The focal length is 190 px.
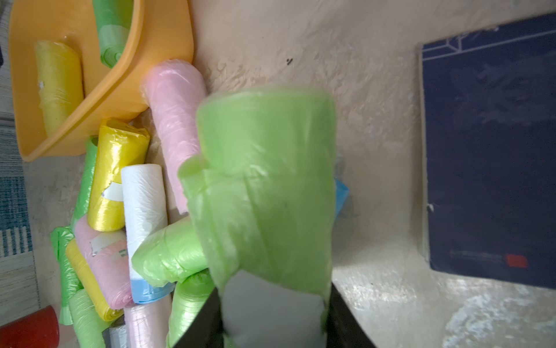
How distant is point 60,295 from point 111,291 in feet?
1.255

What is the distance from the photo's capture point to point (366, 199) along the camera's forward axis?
0.150 metres

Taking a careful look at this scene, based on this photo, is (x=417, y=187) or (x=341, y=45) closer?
(x=417, y=187)

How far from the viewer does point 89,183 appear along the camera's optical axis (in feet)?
0.930

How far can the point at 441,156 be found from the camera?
12.2 centimetres

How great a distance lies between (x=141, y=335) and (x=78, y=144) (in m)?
0.265

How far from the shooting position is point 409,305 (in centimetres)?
13.8

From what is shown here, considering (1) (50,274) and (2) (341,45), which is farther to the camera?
(1) (50,274)

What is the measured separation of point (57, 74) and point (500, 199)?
549mm

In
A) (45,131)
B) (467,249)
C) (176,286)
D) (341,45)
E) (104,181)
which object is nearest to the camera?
(467,249)

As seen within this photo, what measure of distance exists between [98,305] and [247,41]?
370 millimetres

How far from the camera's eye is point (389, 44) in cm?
14.5

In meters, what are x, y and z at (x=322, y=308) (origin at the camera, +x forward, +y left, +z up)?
(0.072, -0.018, -0.047)

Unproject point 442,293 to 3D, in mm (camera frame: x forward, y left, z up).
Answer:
(129, -112, -75)

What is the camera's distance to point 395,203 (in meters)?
0.139

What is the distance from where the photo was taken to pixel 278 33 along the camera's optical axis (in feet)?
0.606

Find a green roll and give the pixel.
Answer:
[264, 186]

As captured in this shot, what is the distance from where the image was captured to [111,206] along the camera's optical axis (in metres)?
0.261
